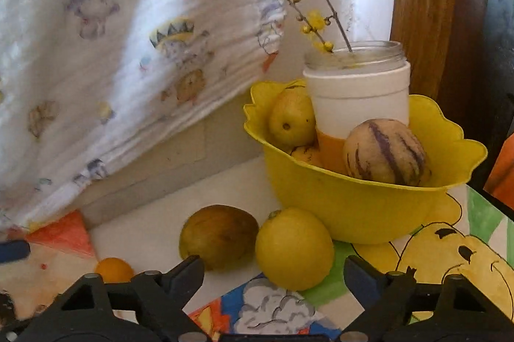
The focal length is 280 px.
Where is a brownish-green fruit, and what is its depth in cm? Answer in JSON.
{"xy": [220, 234], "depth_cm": 18.7}
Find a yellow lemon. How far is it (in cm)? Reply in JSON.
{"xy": [294, 248], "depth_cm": 17.3}
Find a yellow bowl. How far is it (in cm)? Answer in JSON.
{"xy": [359, 211], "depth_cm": 17.8}
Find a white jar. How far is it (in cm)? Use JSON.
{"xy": [361, 85], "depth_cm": 16.2}
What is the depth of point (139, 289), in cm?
7.7
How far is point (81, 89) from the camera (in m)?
0.156
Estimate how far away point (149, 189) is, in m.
0.265
